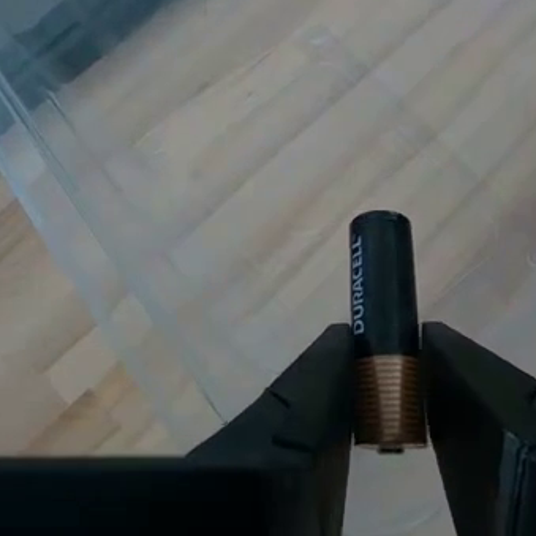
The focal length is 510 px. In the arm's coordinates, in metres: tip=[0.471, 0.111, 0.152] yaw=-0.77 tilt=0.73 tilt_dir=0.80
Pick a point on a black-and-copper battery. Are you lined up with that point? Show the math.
Black-and-copper battery: at (385, 332)
Spot straight below the gripper: (379, 348)
Gap right in the image ≈ 0.001 m
Gap up in the image ≈ 0.001 m
Image right, in the arm's axes = (cos(yaw), sin(yaw)) = (cos(-0.77), sin(-0.77)) = (0.718, -0.696)
Image up, in the arm's axes = (-sin(yaw), cos(yaw)) = (0.696, 0.718)
Move = gap right * image right + gap up * image up = 0.001 * (0.718, -0.696) + 0.001 * (0.696, 0.718) = (0.001, 0.000) m
Goal = tip + move = (0.471, 0.111) + (0.001, 0.000) = (0.472, 0.111) m
Length of the move = sqrt(0.001^2 + 0.000^2) = 0.001 m
Lined up (within 0.02 m)? 0.001 < 0.02, so yes
